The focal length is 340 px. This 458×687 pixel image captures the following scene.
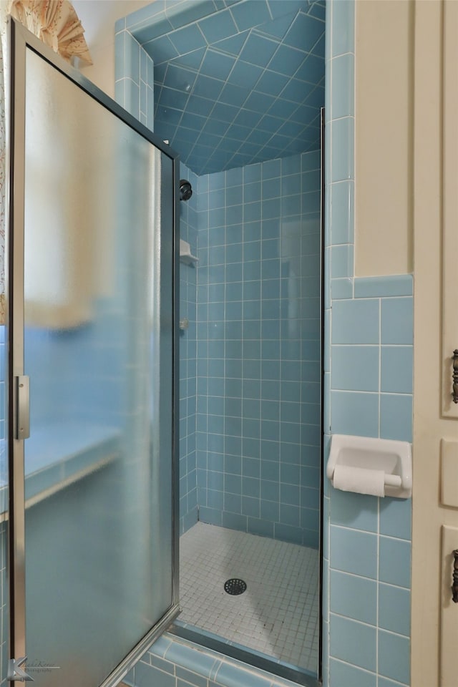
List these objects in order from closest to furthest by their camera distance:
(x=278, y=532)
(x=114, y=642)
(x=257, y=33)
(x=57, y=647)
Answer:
(x=57, y=647), (x=114, y=642), (x=257, y=33), (x=278, y=532)

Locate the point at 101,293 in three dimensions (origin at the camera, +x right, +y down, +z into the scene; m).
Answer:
(-0.36, -0.14, 0.96)

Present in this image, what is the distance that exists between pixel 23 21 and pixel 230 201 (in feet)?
4.24

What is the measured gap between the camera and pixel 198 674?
42.1 inches

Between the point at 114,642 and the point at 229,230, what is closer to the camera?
the point at 114,642

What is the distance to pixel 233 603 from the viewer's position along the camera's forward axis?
1492mm

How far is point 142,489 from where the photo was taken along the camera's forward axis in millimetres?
1138

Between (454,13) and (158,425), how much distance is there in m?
1.42

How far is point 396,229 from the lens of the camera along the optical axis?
929 mm

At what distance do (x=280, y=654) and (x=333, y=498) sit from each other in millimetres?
682

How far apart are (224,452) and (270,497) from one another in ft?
1.23

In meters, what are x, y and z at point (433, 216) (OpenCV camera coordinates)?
(0.53, -0.33, 0.88)

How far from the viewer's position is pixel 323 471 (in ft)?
3.44

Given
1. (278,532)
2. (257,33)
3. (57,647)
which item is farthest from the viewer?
(278,532)

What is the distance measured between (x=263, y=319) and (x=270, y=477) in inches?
37.1

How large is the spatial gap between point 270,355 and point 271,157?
1.16 m

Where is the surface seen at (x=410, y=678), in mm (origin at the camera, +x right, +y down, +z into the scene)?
(474, 874, 892)

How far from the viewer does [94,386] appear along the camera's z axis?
37.1 inches

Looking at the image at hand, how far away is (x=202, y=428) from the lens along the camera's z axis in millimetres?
2211

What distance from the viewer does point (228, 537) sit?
2039 mm

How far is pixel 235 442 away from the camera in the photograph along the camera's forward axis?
83.6 inches

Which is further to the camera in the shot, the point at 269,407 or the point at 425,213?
the point at 269,407

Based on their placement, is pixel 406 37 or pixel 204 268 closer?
pixel 406 37
